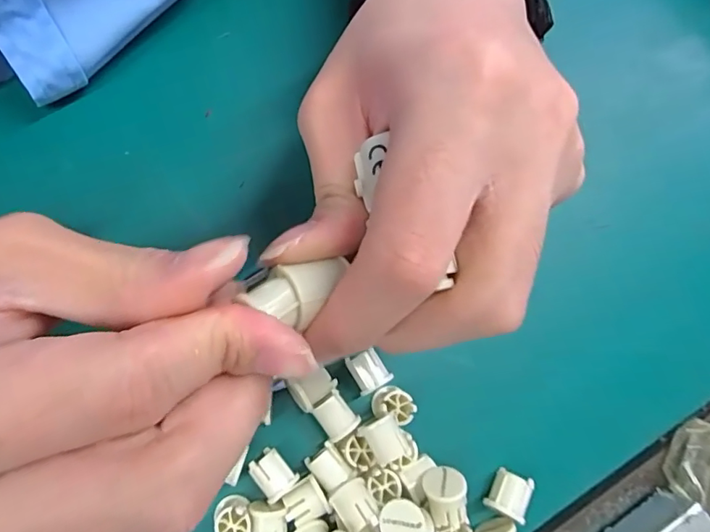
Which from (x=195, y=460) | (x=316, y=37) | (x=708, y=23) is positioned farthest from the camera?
(x=708, y=23)

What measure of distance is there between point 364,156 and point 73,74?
16.5cm

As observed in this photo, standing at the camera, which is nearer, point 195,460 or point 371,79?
point 195,460

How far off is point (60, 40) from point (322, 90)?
14.2 cm

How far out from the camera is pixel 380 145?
0.429 ft

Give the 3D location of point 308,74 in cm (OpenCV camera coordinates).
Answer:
(-2.5, -9.8, 24.9)

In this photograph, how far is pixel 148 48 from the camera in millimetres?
239

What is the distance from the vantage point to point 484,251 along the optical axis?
0.410ft

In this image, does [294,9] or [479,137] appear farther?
[294,9]

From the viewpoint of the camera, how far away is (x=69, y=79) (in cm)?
21.2

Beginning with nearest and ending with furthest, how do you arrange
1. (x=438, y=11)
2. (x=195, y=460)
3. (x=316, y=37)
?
(x=195, y=460) → (x=438, y=11) → (x=316, y=37)

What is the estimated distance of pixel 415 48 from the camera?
12.2 centimetres

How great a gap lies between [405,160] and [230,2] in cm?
20.0

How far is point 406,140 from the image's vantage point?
113 mm

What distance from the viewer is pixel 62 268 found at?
10.8 cm

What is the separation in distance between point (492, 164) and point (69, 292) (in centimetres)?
10.2

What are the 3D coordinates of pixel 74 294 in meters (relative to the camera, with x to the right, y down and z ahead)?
(-0.065, 0.007, 0.107)

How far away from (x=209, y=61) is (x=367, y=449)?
200mm

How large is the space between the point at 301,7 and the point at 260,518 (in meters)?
0.245

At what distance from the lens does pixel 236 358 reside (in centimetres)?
11.1

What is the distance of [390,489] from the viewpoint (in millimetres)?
210

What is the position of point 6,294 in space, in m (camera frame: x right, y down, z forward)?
(-0.080, 0.007, 0.103)

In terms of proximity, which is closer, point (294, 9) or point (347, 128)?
point (347, 128)
